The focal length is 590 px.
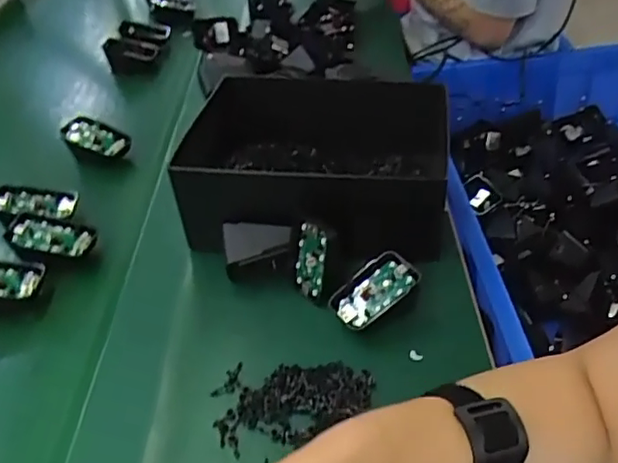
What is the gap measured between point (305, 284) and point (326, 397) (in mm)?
115

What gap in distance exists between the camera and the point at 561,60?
33.27 inches

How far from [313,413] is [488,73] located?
1.946 feet

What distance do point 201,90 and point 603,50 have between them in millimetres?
557

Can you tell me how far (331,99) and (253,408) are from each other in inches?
13.56

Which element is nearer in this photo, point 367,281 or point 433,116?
point 367,281

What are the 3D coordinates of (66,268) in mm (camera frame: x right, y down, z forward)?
(-212, 34, 549)

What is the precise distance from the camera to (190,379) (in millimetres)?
442

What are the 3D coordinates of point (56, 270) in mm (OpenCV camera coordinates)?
(-219, 36, 543)

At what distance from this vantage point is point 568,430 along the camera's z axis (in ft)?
1.01

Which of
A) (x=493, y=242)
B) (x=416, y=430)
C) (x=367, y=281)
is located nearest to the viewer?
(x=416, y=430)

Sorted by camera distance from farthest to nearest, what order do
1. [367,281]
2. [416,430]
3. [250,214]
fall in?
1. [250,214]
2. [367,281]
3. [416,430]

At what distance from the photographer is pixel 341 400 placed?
0.41 metres

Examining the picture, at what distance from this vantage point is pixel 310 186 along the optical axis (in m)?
0.49

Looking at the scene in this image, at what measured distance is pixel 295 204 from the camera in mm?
507

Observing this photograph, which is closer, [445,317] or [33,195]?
[445,317]

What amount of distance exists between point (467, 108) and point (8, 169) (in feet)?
3.64

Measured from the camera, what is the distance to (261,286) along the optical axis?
1.658 feet

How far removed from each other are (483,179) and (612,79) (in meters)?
0.27

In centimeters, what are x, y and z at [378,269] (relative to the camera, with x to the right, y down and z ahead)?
(5.7, 3.1, 47.4)

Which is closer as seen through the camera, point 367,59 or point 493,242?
point 493,242

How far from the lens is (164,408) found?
42.6 centimetres

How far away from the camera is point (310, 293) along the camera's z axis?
499mm
